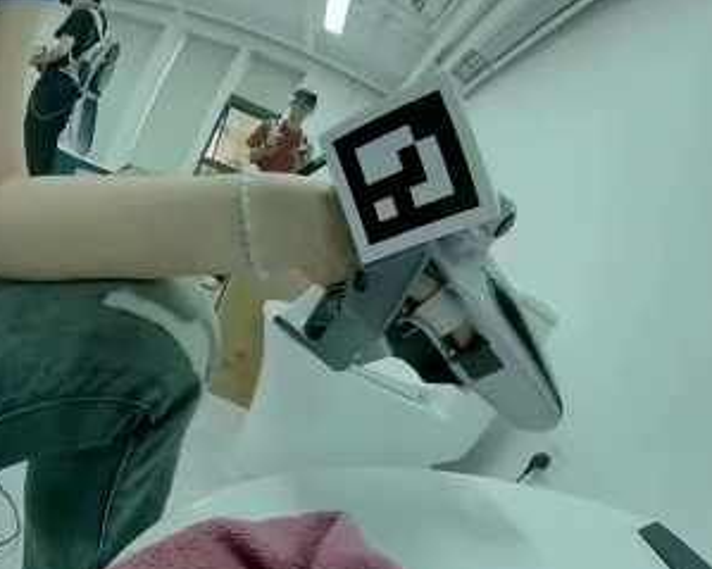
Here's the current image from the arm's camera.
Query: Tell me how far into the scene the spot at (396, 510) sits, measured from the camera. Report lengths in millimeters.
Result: 181 mm
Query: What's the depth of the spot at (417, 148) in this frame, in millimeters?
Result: 153 mm
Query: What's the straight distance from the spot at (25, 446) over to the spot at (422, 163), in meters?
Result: 0.288 m
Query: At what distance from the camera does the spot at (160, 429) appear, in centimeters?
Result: 22.6 cm
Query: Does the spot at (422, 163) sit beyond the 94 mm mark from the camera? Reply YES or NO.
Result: YES
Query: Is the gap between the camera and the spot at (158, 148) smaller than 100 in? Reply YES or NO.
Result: NO
